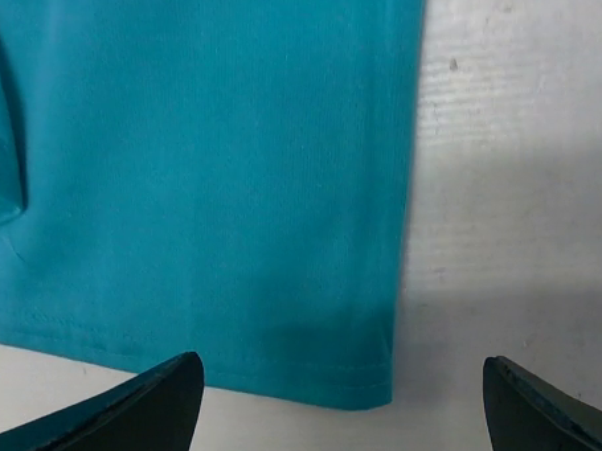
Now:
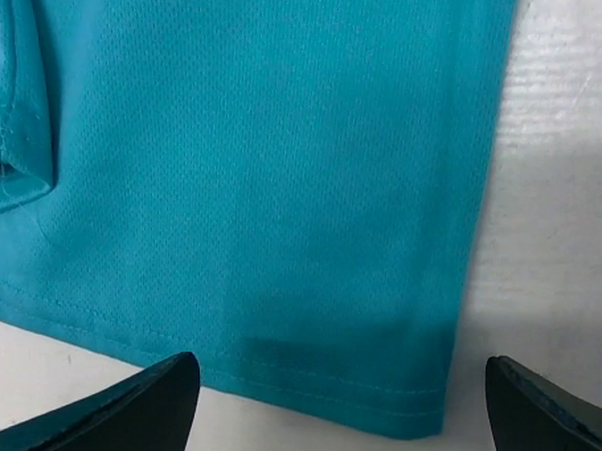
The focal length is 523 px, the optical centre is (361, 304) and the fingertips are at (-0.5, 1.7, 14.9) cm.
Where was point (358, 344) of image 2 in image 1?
[315, 330]
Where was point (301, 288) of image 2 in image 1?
[257, 286]
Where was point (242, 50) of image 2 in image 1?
[190, 78]
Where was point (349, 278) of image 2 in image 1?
[299, 272]
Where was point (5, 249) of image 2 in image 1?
out of view
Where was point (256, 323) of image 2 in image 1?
[220, 320]
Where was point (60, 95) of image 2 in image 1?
[24, 126]
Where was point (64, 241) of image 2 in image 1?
[37, 259]
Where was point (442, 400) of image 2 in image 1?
[389, 372]
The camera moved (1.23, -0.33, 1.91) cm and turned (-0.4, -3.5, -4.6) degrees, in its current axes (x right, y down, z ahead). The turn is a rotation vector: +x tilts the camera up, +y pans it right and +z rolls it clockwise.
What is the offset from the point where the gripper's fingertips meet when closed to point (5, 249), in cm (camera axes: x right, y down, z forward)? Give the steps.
Match in image 1: out of view, so can't triangulate
Depth by eye ≈ 18.1 cm
Right of the camera ≈ -12.5 cm
Down from the camera ≈ -2.0 cm
From the fingertips = (right, down, depth) - fingertips = (-12.5, -2.0, 18.1) - (-0.5, 1.7, 14.9) = (-12.0, -3.7, 3.2) cm
Is that point where the fingertips would close? no
